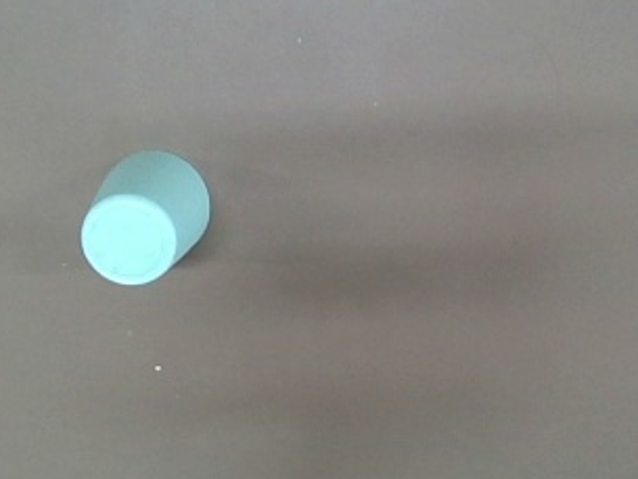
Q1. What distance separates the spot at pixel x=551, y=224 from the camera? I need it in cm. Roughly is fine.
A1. 55 centimetres

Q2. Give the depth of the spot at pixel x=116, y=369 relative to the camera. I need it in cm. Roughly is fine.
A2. 60 centimetres

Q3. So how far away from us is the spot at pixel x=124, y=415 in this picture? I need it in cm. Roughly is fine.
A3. 61 centimetres

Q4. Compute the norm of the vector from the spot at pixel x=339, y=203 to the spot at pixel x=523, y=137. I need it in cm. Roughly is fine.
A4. 13 centimetres

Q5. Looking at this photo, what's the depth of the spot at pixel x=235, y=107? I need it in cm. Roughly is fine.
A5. 54 centimetres

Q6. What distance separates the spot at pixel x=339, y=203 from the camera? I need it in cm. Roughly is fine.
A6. 55 centimetres

